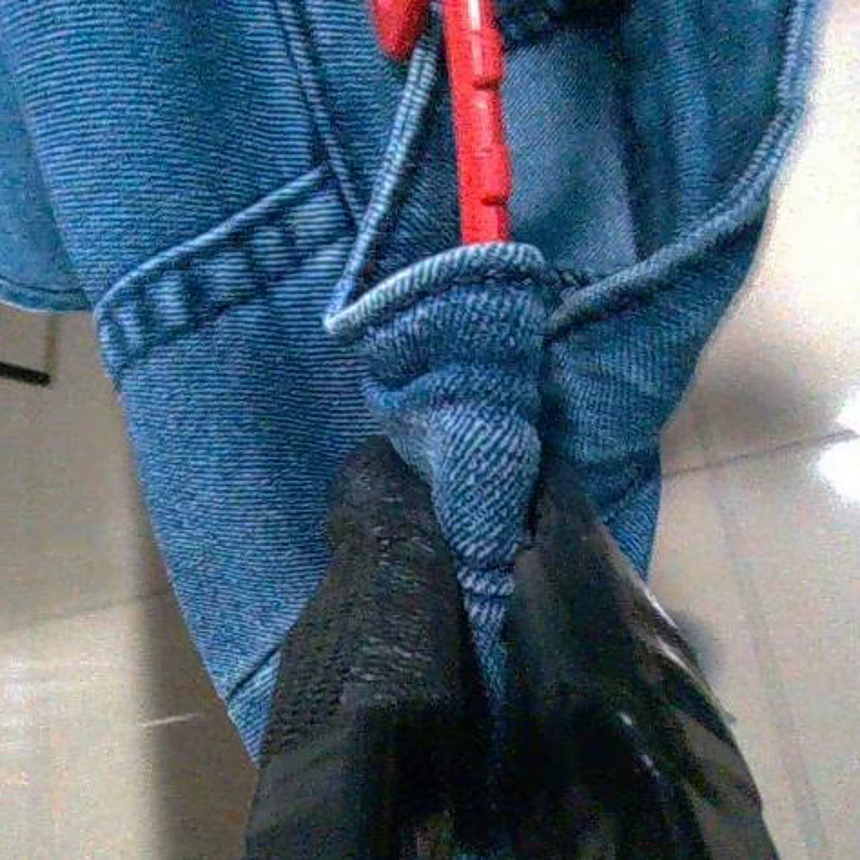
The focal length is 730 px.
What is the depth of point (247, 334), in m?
0.11
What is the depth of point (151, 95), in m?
0.11
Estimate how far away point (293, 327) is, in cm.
10.9
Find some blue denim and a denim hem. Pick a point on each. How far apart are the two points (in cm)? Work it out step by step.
Blue denim: pixel (220, 176), depth ≈ 11.1 cm
Denim hem: pixel (227, 267), depth ≈ 11.0 cm
Gap in the image plane ≈ 1.4 cm
Depth gap = 11.1 − 11.0 = 0.1 cm
Total distance = √(gap in the image plane² + depth gap²) = √(1.4² + 0.1²) = 1.4 cm
